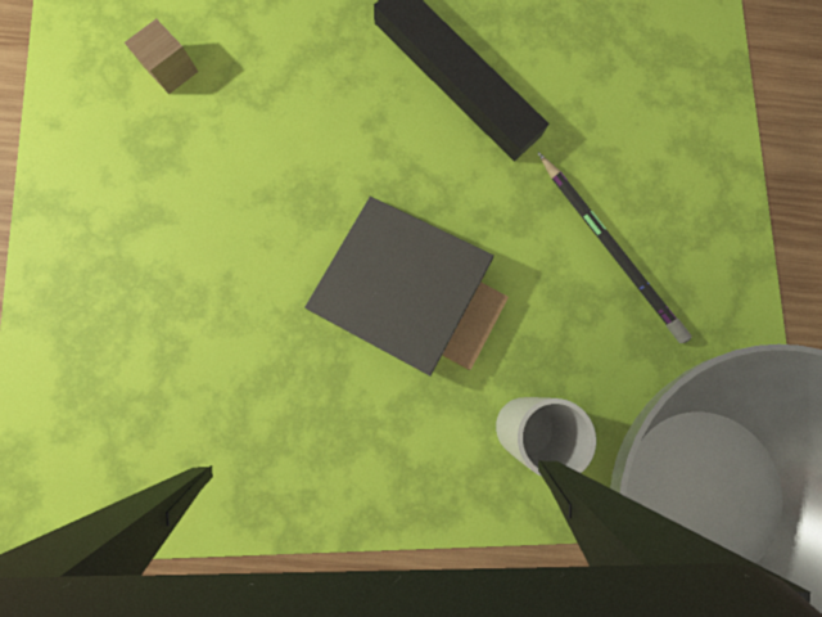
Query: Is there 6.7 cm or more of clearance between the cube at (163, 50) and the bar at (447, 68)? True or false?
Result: true
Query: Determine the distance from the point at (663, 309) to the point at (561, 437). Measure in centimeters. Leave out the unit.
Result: 9.4
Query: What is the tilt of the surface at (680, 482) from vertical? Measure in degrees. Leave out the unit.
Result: 90
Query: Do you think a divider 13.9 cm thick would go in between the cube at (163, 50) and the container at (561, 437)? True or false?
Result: true
